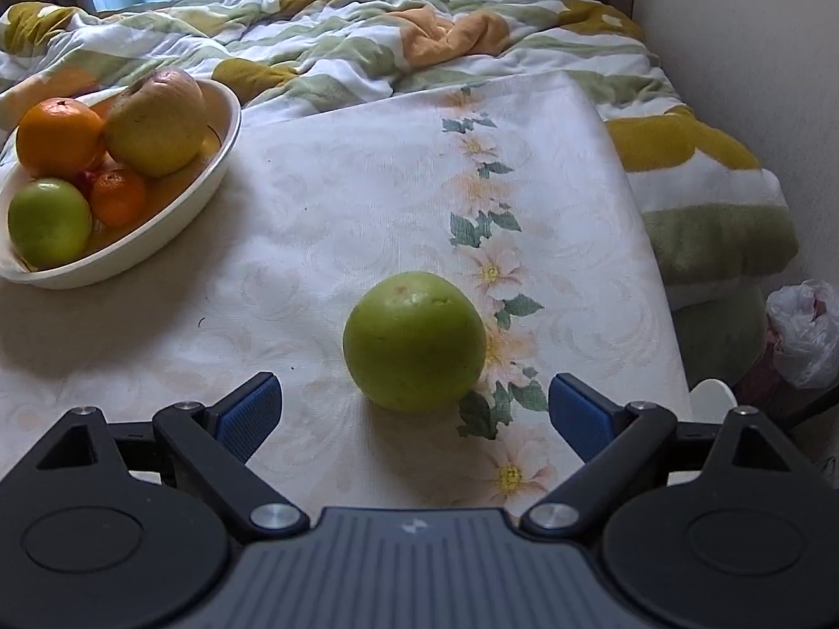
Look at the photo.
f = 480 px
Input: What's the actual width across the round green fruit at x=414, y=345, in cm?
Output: around 5.1 centimeters
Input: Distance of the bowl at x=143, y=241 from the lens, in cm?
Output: around 20.6 centimeters
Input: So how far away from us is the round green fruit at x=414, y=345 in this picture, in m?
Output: around 0.154 meters
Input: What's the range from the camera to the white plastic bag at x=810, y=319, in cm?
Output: around 47.3 centimeters
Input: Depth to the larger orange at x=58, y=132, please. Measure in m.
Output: around 0.205 meters
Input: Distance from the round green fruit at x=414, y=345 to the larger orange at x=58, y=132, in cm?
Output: around 23.0 centimeters
